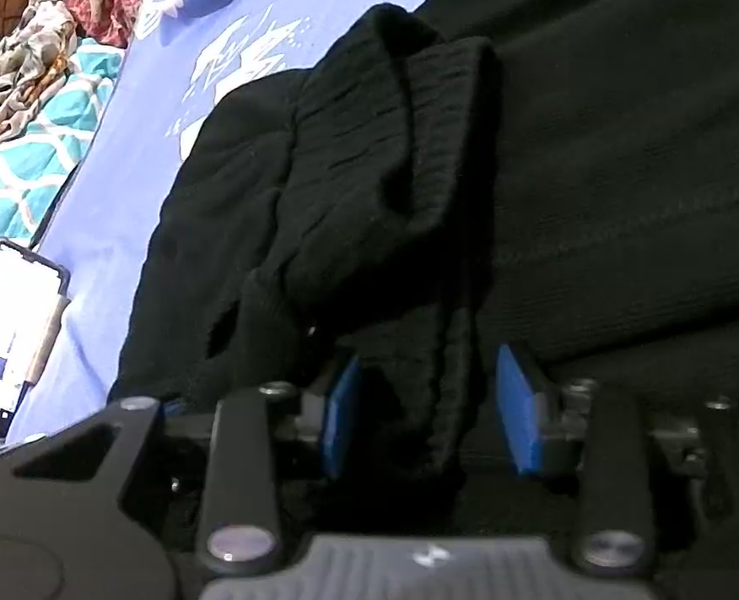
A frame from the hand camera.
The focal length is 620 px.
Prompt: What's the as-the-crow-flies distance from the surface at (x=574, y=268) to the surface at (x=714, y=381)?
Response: 4.4 centimeters

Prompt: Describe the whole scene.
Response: A black and grey gripper with blue pads is held open over a black knitted garment with a ribbed edge. The garment lies on a light blue-purple sheet with a white printed design. At the left are a device with a lit screen, a teal and white patterned cloth, and some other crumpled fabrics.

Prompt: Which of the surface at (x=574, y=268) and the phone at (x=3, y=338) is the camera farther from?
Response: the phone at (x=3, y=338)

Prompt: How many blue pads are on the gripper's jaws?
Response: Two blue pads

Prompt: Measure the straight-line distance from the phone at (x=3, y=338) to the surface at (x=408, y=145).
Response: 45.3 centimeters

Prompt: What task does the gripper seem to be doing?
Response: Handling or folding a black garment

